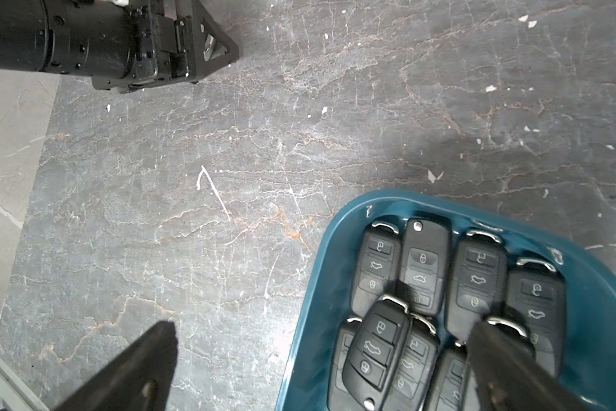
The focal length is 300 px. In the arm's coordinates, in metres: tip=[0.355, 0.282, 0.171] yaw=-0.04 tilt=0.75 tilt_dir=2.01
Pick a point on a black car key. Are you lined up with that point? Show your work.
Black car key: pixel (479, 269)
Going straight down, the gripper lands at: (404, 273)
Gap right in the picture ≈ 0.050 m
Gap up in the picture ≈ 0.005 m
Picture right, in the arm's axes = (cos(yaw), sin(yaw)) = (cos(-0.04), sin(-0.04)) = (0.999, -0.040)
Picture up, in the arm's axes = (-sin(yaw), cos(yaw)) = (0.040, 0.999)
Move = gap right × picture right + gap up × picture up = 0.050 × (0.999, -0.040) + 0.005 × (0.040, 0.999) = (0.050, 0.003) m
New position = tip + move = (0.355, 0.282) + (0.050, 0.003) = (0.405, 0.285) m
Distance to move = √(0.050² + 0.003²) = 0.050 m
Lined up (within 0.02 m)? 0.050 ≥ 0.02, so no
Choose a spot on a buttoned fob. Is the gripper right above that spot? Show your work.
Buttoned fob: pixel (344, 406)
Going straight down, the gripper lands at: (404, 273)
Gap right in the picture ≈ -0.048 m
Gap up in the picture ≈ -0.093 m
Picture right, in the arm's axes = (cos(yaw), sin(yaw)) = (cos(-0.04), sin(-0.04)) = (0.999, -0.040)
Picture up, in the arm's axes = (-sin(yaw), cos(yaw)) = (0.040, 0.999)
Move = gap right × picture right + gap up × picture up = -0.048 × (0.999, -0.040) + (-0.093) × (0.040, 0.999) = (-0.052, -0.091) m
New position = tip + move = (0.355, 0.282) + (-0.052, -0.091) = (0.303, 0.191) m
Distance to move = √((-0.052)² + (-0.091)²) = 0.105 m
Lined up (within 0.02 m)? 0.105 ≥ 0.02, so no
